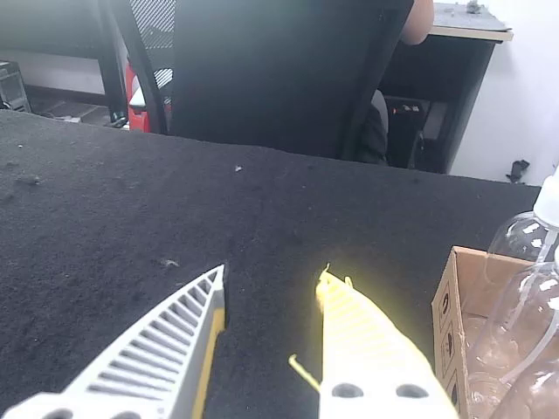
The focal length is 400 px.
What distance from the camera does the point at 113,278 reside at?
11.15 inches

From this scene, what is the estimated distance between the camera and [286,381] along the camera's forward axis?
0.23 meters

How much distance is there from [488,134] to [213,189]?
1455 mm

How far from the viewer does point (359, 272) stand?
1.001 ft

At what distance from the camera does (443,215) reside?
377mm

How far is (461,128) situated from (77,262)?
156.5cm

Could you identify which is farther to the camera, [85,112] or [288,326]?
[85,112]

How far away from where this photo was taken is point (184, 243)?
0.32 metres

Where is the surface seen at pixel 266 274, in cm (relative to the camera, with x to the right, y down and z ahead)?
(-0.2, 5.3, 29.7)

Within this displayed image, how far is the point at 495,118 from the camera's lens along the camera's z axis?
4.850 ft

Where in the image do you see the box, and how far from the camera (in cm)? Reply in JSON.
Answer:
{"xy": [450, 301], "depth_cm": 24.1}

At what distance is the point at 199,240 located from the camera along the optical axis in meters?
0.32

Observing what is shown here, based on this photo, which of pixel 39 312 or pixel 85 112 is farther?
pixel 85 112

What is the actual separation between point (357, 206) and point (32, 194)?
0.30m

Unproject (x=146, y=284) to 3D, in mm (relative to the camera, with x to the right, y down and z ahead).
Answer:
(-87, 56, 281)

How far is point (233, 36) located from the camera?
0.57 metres

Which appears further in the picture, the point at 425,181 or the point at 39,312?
the point at 425,181

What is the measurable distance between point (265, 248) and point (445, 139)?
4.917 ft

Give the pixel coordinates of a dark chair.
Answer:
(262, 70)
